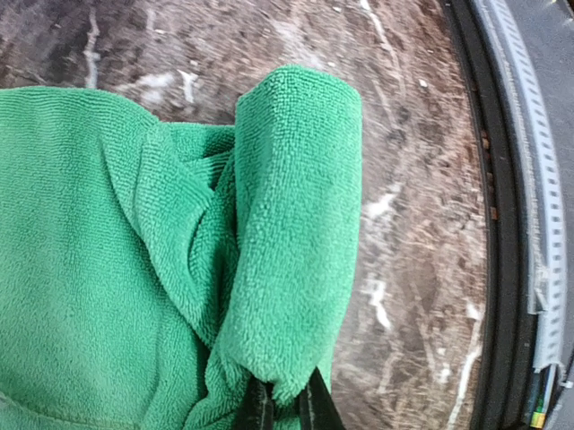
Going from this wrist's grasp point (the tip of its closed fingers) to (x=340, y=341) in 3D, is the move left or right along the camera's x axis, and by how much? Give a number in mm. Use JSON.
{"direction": "right", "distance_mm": 26}

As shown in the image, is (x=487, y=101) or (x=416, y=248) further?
(x=487, y=101)

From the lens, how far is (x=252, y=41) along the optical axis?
0.465 feet

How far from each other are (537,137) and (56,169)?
328 millimetres

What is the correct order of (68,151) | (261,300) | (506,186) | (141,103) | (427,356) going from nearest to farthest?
(261,300)
(68,151)
(141,103)
(427,356)
(506,186)

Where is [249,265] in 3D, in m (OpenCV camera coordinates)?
(-0.008, 0.013, 0.080)

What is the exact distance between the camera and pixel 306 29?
151 millimetres

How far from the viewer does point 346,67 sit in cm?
15.3

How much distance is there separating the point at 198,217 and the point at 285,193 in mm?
39

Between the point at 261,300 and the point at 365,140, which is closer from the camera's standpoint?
the point at 261,300

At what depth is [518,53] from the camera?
0.208 m

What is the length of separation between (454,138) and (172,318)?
0.183 m

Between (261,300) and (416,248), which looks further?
(416,248)

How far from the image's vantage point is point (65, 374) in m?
0.090

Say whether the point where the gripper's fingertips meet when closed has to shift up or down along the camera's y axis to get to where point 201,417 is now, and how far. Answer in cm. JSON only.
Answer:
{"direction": "down", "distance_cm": 1.7}

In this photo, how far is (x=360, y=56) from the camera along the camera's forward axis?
0.157 meters

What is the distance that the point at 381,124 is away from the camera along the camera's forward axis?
154 mm

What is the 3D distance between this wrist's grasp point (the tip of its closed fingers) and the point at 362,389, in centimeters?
6.6

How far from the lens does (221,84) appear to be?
135mm

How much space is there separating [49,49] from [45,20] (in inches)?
1.04

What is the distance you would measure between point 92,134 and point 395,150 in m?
0.144

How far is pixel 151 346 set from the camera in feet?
0.332

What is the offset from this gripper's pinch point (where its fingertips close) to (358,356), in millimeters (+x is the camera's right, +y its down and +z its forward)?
(36, 14, 43)

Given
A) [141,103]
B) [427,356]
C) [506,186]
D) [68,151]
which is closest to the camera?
[68,151]

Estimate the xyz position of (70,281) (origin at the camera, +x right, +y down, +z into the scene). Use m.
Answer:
(-0.079, 0.025, 0.096)

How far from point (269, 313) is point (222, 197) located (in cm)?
4.8

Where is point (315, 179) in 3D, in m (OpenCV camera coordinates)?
(0.010, -0.010, 0.083)
